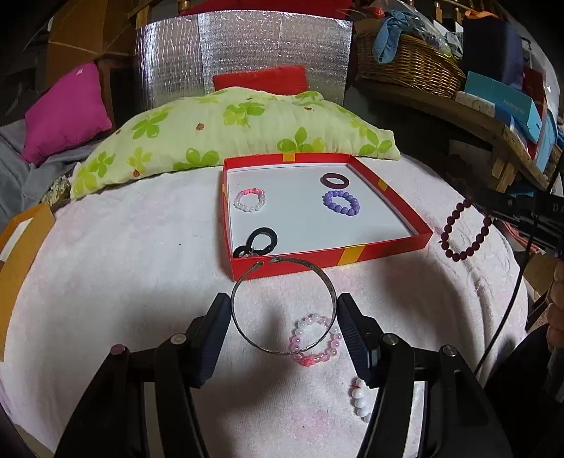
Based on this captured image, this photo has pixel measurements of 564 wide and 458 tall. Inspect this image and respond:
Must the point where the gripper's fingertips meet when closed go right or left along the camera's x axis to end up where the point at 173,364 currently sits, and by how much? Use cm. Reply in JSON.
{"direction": "left", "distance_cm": 3.9}

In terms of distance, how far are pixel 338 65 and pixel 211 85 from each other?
603 millimetres

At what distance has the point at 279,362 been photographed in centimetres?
15.9

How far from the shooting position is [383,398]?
4.8 cm

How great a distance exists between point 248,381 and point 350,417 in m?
0.090

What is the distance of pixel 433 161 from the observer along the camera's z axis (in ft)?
2.542

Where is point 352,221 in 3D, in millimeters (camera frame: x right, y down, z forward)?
(99, -28, 291)

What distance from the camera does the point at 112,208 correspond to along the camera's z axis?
12.34 inches

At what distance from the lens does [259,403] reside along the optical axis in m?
0.134

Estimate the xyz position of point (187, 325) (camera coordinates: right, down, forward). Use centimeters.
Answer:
(-8.8, 7.8, 17.7)

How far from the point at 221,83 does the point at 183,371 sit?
1.031 meters

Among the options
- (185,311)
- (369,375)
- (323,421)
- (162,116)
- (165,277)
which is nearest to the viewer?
(369,375)

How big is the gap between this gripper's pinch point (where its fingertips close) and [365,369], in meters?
0.071

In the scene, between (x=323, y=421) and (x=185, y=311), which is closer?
(x=323, y=421)

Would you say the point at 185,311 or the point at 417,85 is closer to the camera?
the point at 185,311

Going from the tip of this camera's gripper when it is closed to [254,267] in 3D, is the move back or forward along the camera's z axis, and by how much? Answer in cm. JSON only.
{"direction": "forward", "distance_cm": 6.9}

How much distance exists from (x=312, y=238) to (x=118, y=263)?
254 mm

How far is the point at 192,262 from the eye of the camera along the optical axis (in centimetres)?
23.5

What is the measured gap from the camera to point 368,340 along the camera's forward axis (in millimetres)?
78

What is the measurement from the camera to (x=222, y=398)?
0.441 feet

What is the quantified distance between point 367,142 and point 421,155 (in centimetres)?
61.9

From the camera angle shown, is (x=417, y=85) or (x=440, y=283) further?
(x=417, y=85)

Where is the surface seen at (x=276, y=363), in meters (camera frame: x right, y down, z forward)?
(-0.004, 0.100, 0.159)

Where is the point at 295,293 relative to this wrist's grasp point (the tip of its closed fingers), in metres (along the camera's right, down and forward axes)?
(0.014, 0.016, 0.078)

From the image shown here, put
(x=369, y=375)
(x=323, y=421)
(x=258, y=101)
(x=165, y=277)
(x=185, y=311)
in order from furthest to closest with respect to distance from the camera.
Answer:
(x=258, y=101) > (x=165, y=277) > (x=185, y=311) > (x=323, y=421) > (x=369, y=375)

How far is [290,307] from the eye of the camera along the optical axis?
0.197 metres

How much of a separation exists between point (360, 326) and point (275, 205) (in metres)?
0.245
